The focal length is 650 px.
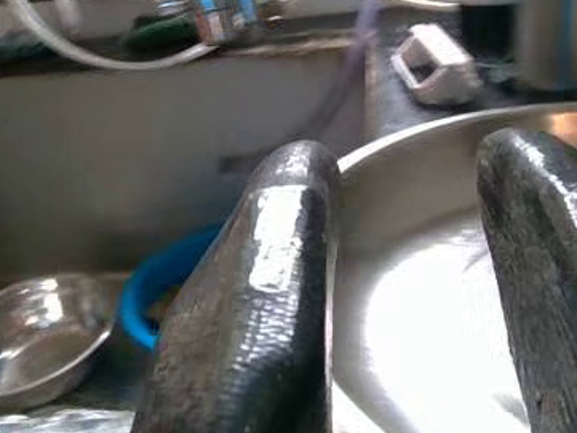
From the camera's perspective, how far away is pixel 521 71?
307 mm

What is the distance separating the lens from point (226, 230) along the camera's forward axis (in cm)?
7.3

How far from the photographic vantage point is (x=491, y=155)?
0.09 meters

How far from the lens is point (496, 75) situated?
0.33 meters

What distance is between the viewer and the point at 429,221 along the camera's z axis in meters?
0.21

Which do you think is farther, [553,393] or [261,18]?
[261,18]

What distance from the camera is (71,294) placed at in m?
0.59

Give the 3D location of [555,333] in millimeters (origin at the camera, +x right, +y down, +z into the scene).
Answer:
(29, 13, 69)

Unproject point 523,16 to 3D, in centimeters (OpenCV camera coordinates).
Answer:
(11.7, -9.9, 30.0)

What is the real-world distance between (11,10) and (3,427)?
422 mm

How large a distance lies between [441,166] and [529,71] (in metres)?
0.11

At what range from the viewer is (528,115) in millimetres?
227

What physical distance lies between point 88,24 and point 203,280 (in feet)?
1.68

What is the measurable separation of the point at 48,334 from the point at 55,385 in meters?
0.08

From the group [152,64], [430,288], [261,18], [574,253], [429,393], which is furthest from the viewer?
[152,64]

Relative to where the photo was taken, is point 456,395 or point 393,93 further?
point 393,93

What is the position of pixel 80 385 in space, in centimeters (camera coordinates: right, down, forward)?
(-16.2, 13.1, 51.0)

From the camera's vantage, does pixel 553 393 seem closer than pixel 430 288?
Yes

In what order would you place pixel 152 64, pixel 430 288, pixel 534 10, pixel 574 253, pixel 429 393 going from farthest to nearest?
pixel 152 64
pixel 534 10
pixel 430 288
pixel 429 393
pixel 574 253

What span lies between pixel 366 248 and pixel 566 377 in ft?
0.44

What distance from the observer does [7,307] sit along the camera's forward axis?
0.56 m

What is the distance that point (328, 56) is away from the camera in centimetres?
48.5
